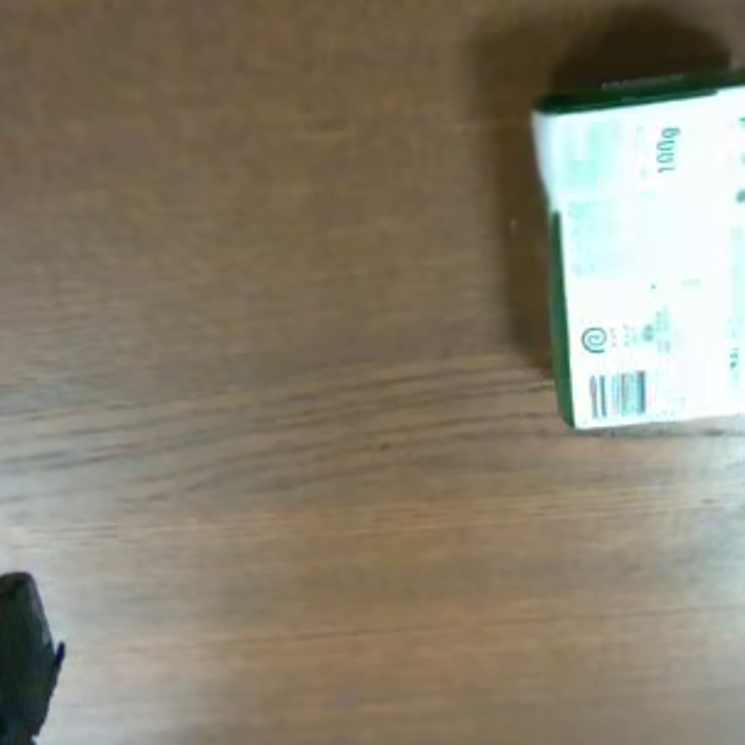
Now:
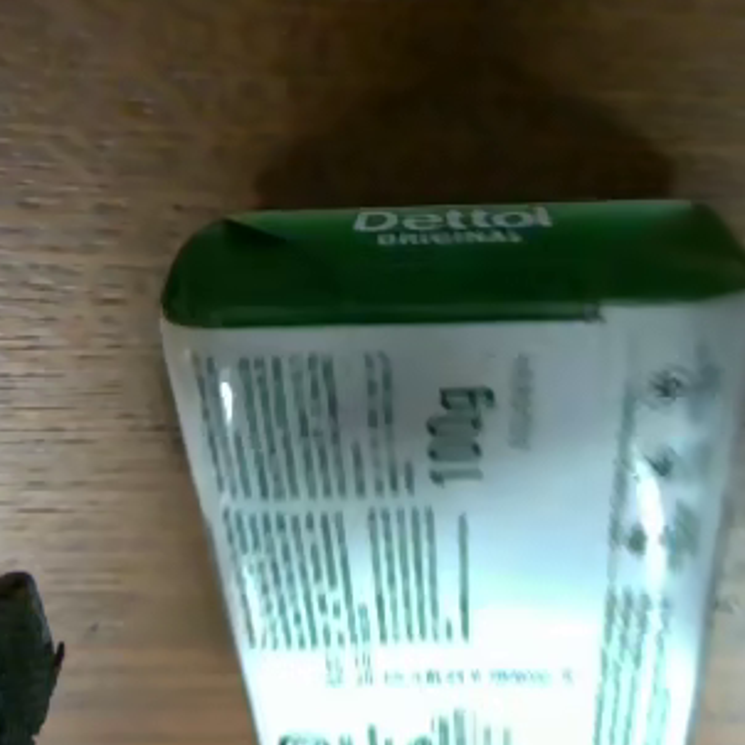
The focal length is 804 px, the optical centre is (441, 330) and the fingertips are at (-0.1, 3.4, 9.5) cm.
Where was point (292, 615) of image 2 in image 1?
[592, 254]
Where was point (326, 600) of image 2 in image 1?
[607, 244]
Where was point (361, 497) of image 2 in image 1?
[625, 187]
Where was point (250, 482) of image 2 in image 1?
[578, 185]
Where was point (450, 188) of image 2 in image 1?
[630, 73]
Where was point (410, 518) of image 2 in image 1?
[644, 196]
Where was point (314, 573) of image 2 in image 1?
[602, 230]
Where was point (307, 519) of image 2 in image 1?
[601, 201]
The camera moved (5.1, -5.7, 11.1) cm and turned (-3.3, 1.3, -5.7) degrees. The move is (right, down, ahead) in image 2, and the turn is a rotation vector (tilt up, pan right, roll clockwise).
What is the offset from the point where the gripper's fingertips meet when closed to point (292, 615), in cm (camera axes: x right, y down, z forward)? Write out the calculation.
Match in image 1: (592, 254)
Lens distortion: small
Without the rotation = (592, 254) rotated by (3.3, -1.3, 5.7) degrees = (583, 222)
Shift in y = 222 - 615 = -393 px
Pixels from centre = 222 - 330 = -108 px
Depth = (focal length · move down - pixels from centre · move ahead) / shift = (804 · (-5.7) - (-108) · 11.1) / (-393) = (-4582.8 - (-1198.8)) / (-393) = -3384 / (-393) = 8.6 cm
Right of the camera = (x - centre x) · depth / focal length = (292 - 441) · 8.6 / 804 = -1.6 cm
Down from the camera = (y - centre y) · depth / focal length = (615 - 330) · 8.6 / 804 = 3.0 cm
From the fingertips = (right, down, depth) - fingertips = (-1.6, 3.0, 8.6) - (-0.1, 3.4, 9.5) = (-1.5, -0.4, -0.9) cm
Would the fingertips close on that exact spot? yes
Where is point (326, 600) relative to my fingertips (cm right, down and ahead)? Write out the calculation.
Match in image 1: (607, 244)
Lens distortion: small
Without the rotation = (607, 244) rotated by (3.3, -1.3, 5.7) degrees = (599, 214)
Shift in y = 214 - 600 = -386 px
Pixels from centre = 214 - 330 = -116 px
Depth = (focal length · move down - pixels from centre · move ahead) / shift = (804 · (-5.7) - (-116) · 11.1) / (-386) = (-4582.8 - (-1287.6)) / (-386) = -3295.2 / (-386) = 8.5 cm
Right of the camera = (x - centre x) · depth / focal length = (326 - 441) · 8.5 / 804 = -1.2 cm
Down from the camera = (y - centre y) · depth / focal length = (600 - 330) · 8.5 / 804 = 2.9 cm
From the fingertips = (right, down, depth) - fingertips = (-1.2, 2.9, 8.5) - (-0.1, 3.4, 9.5) = (-1.1, -0.5, -1.0) cm
Would the fingertips close on that exact spot? yes
